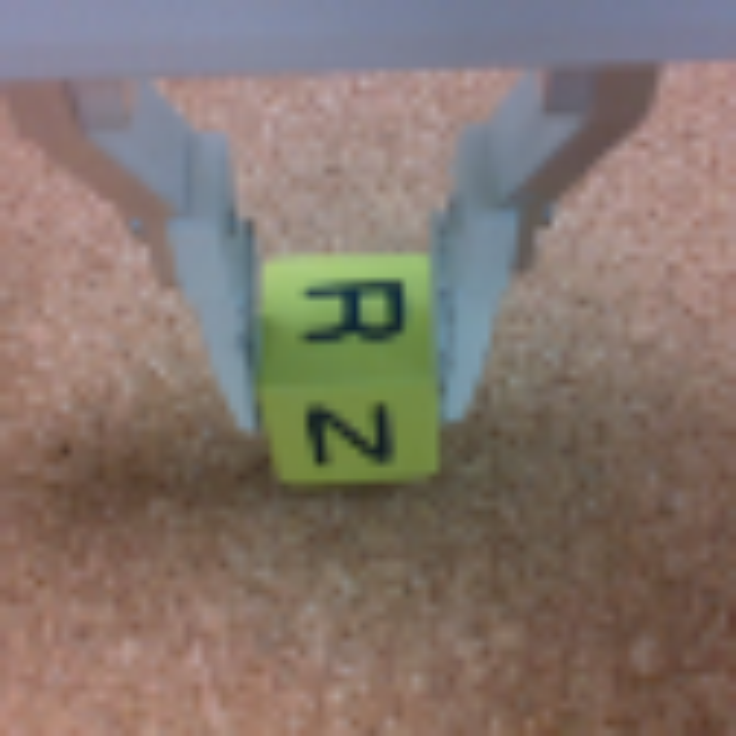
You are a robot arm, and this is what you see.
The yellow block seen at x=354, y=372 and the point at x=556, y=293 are 7.9 centimeters apart.
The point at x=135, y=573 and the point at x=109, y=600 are 0.7 centimeters apart.
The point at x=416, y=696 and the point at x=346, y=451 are 5.0 centimeters apart.
